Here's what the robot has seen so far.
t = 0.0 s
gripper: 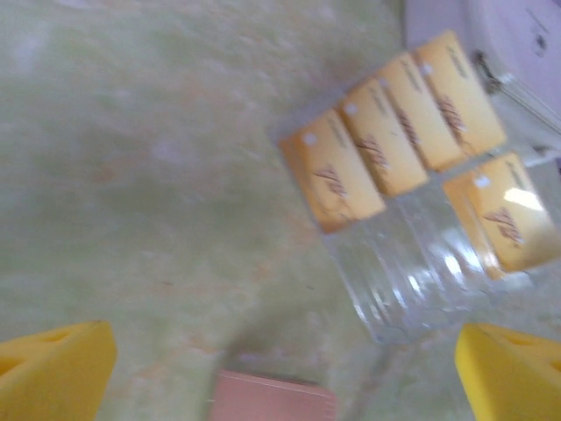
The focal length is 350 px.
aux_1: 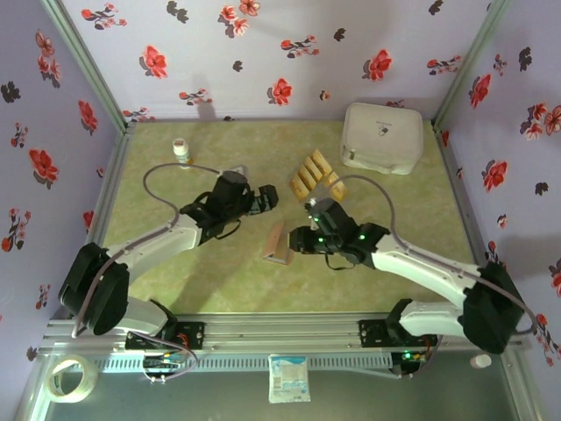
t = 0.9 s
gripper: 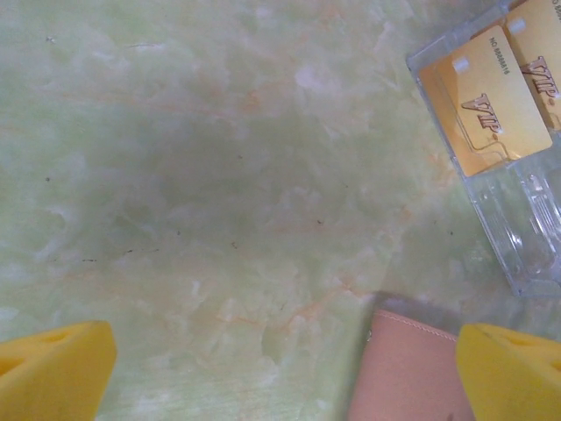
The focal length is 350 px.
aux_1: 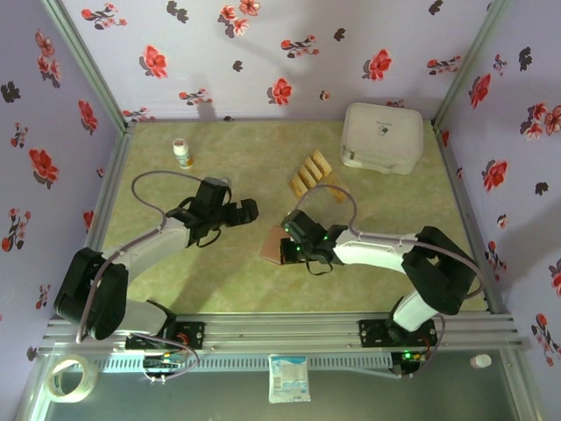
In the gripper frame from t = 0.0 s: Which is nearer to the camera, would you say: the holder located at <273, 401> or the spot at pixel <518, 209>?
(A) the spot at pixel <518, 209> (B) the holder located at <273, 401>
(B) the holder located at <273, 401>

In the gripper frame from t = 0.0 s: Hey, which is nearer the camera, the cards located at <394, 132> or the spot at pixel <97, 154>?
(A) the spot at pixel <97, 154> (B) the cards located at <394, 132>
(A) the spot at pixel <97, 154>

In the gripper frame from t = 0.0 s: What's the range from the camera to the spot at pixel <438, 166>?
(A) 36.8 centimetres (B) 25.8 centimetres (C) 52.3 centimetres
(B) 25.8 centimetres

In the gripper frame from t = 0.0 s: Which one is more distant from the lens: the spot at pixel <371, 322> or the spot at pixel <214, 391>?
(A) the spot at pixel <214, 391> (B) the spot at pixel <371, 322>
(B) the spot at pixel <371, 322>

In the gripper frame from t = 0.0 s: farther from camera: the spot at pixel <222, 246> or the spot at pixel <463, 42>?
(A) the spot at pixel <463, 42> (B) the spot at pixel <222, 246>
(A) the spot at pixel <463, 42>

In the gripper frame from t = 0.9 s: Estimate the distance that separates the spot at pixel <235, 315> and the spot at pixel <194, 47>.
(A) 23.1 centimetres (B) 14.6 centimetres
(B) 14.6 centimetres

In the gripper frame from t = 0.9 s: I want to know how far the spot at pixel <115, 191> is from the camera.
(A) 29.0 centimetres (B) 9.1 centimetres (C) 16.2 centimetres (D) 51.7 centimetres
(C) 16.2 centimetres

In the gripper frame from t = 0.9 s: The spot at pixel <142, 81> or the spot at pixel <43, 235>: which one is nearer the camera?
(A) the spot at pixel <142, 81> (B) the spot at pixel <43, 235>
(B) the spot at pixel <43, 235>

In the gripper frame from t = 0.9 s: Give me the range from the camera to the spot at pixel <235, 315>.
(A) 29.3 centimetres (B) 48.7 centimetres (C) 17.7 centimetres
(C) 17.7 centimetres

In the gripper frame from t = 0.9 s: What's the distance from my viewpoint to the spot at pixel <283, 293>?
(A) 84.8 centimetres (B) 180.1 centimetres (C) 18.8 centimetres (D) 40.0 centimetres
(C) 18.8 centimetres

